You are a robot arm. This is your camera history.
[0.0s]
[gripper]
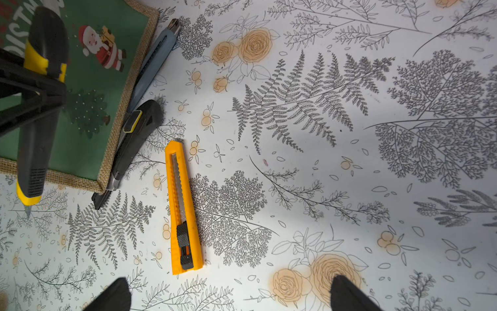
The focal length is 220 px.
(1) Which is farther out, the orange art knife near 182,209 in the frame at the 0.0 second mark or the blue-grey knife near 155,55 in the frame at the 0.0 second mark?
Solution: the blue-grey knife
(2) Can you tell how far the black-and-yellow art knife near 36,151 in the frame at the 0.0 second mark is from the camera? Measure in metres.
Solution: roughly 0.142 m
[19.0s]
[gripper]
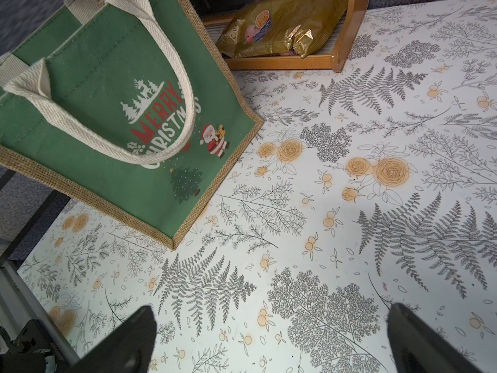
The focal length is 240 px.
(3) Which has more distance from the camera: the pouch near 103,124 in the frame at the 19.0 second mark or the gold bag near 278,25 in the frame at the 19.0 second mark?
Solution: the gold bag
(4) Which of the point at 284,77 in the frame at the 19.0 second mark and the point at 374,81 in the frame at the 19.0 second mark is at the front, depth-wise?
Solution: the point at 374,81 in the frame at the 19.0 second mark
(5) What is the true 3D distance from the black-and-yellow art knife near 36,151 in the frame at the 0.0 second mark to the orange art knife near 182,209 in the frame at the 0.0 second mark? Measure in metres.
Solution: roughly 0.139 m
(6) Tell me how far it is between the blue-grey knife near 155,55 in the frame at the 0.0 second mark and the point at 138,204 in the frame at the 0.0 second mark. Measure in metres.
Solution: roughly 0.186 m
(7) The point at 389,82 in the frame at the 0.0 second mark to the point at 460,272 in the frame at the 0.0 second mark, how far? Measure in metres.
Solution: roughly 0.149 m
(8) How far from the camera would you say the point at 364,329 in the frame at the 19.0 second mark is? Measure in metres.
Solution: roughly 0.227 m
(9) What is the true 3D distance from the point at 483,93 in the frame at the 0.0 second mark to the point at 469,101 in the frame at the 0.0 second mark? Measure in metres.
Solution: roughly 0.011 m
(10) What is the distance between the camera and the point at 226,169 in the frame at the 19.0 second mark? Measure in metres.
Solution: roughly 0.398 m
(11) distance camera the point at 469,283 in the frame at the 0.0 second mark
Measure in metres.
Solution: roughly 0.172 m
